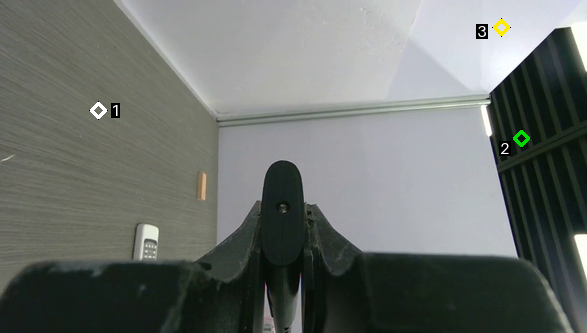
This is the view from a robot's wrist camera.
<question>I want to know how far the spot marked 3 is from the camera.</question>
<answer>696mm</answer>
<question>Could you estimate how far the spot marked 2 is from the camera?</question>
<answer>2334mm</answer>
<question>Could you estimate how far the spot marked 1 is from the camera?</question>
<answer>469mm</answer>
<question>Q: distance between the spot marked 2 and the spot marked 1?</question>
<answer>2821mm</answer>
